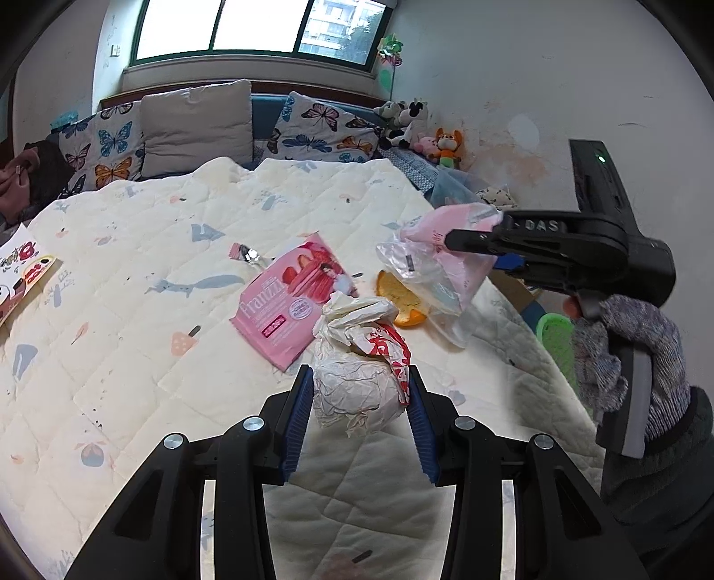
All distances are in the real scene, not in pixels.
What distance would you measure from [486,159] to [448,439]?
144.5 cm

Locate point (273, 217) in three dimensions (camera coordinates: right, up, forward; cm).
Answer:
(-10.9, 11.4, 34.3)

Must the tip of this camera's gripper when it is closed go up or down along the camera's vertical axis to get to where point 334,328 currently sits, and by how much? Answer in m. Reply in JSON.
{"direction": "up", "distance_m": 0.024}

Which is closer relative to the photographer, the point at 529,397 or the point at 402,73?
the point at 529,397

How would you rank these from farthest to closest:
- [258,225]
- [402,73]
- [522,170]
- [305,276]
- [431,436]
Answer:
[402,73]
[522,170]
[258,225]
[305,276]
[431,436]

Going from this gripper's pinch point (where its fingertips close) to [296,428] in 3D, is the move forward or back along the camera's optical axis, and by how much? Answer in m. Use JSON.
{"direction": "back", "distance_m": 0.048}

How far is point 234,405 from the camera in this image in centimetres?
17.4

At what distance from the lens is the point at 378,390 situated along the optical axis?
111 mm

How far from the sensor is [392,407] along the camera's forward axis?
0.367ft

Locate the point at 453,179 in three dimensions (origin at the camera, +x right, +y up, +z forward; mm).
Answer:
(389, 498, 973)

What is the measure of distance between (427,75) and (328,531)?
202.6 centimetres

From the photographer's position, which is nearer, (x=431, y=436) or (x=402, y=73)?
(x=431, y=436)

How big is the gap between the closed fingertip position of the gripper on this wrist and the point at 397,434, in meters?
0.096

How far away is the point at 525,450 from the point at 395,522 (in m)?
0.135

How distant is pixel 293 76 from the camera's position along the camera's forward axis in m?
1.503

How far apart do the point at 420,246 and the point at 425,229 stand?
1.6 centimetres

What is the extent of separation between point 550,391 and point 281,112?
62.95 inches

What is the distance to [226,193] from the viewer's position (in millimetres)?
357

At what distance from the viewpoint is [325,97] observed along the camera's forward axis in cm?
148.2

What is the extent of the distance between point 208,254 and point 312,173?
27.0 centimetres

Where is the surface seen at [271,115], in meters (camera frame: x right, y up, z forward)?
(-0.455, 1.012, 1.170)

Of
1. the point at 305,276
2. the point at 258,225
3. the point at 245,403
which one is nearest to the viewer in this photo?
the point at 245,403

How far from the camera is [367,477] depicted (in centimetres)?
16.4

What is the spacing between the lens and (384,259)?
0.250 meters

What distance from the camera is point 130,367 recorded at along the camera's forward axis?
162mm

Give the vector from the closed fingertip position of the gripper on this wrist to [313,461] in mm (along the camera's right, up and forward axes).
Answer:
(-29, -72, 33)

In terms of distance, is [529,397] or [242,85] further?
[242,85]
